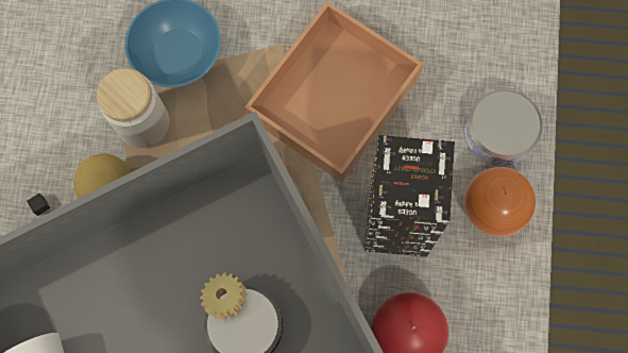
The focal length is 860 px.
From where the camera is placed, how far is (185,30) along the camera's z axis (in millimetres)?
1056

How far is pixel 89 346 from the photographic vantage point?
3.152ft

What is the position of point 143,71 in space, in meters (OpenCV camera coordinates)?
(-0.204, -0.125, 1.025)

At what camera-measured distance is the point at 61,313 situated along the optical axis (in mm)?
971

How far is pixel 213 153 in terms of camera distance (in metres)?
0.937

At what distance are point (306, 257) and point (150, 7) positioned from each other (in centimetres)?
35.5

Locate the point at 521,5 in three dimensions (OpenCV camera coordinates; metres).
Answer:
(0.256, -0.211, 1.060)

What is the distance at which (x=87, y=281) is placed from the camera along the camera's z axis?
0.980 metres

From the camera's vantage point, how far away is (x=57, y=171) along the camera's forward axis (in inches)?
40.08

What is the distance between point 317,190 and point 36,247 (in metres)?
0.321

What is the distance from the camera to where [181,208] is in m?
0.999

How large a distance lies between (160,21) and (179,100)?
10.1 cm

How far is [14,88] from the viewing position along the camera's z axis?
104.6 centimetres

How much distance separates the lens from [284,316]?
965 mm

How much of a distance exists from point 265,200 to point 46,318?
28.2 centimetres

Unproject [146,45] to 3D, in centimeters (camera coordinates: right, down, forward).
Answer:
(-20.5, -16.0, 104.6)
